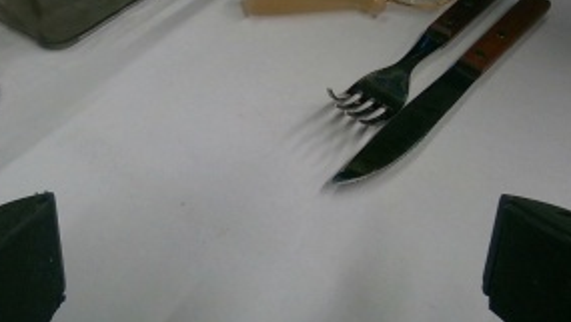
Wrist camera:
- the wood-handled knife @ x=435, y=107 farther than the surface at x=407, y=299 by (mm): 61
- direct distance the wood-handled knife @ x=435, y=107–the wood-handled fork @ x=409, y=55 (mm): 38
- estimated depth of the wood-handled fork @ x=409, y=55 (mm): 231
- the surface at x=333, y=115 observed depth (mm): 198
